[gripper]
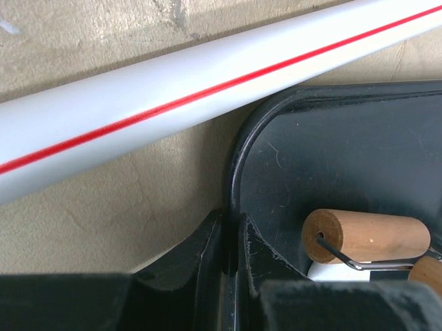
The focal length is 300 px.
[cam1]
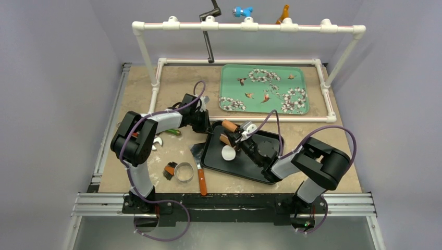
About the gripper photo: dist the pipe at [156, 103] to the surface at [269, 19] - 71 millimetres
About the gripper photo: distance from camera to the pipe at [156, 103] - 90 millimetres
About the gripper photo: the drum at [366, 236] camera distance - 161 millimetres
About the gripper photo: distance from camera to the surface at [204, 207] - 146 millimetres
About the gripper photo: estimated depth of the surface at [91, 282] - 34 millimetres
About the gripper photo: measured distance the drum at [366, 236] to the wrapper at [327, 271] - 45 millimetres
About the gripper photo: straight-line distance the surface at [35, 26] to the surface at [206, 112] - 56 millimetres
